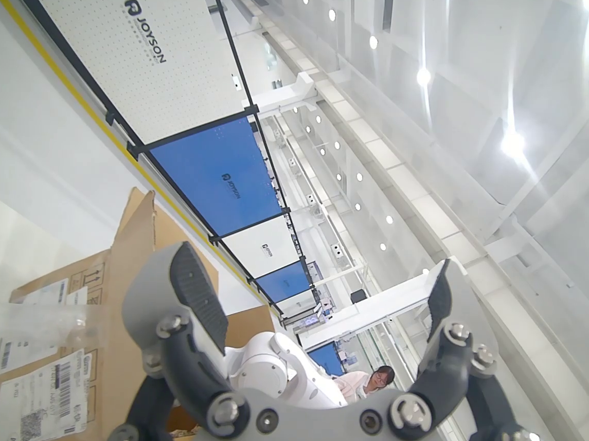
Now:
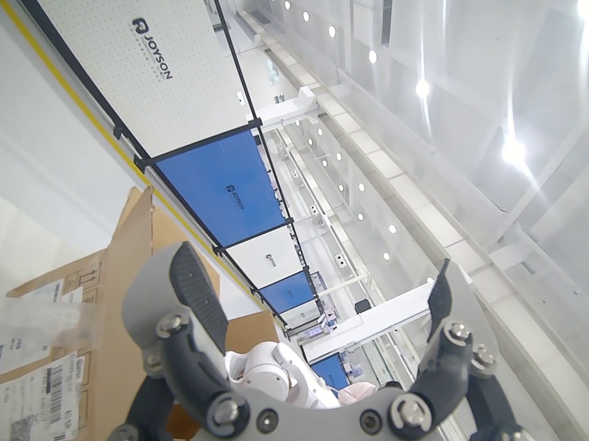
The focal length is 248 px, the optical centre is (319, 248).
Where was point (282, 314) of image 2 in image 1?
[278, 303]
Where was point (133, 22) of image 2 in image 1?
[125, 3]
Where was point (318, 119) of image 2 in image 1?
[316, 106]
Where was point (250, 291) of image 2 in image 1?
[246, 280]
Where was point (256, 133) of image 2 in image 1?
[253, 120]
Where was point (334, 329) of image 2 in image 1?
[330, 318]
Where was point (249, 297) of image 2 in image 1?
[245, 287]
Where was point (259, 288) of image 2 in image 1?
[255, 278]
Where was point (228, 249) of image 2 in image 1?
[224, 238]
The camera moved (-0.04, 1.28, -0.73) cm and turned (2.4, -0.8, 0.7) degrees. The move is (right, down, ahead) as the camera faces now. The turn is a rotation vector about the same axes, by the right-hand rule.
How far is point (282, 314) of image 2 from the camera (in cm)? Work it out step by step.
Same point in image 1: (278, 303)
Lens distortion: small
With the camera's turn undone = (278, 303) rotated by (-2.4, 0.8, -0.7) degrees = (282, 314)
Disparity in x = 282 - 282 = 0 px, too small to triangulate
Depth by eye: about 594.1 cm
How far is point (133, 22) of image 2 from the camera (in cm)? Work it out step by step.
Same point in image 1: (125, 3)
Lens distortion: too large to triangulate
Depth by eye: about 148.9 cm
